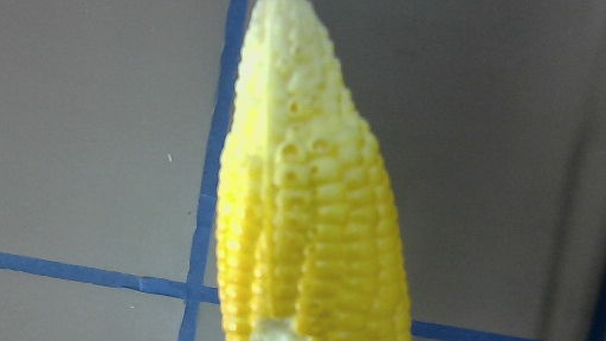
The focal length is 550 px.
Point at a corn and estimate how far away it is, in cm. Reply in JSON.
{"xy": [314, 284], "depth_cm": 11.5}
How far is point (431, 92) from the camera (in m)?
0.308
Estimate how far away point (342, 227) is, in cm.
11.4
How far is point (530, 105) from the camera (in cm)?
30.7
